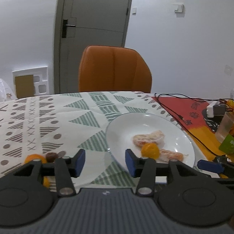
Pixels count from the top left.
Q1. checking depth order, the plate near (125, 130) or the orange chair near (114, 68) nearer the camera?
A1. plate

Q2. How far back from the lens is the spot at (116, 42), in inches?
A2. 60.9

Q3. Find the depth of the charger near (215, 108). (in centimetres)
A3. 50.0

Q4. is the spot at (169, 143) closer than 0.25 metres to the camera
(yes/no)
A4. no

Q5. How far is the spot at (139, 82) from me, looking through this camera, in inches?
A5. 32.5

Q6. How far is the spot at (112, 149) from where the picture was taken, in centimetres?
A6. 24.3

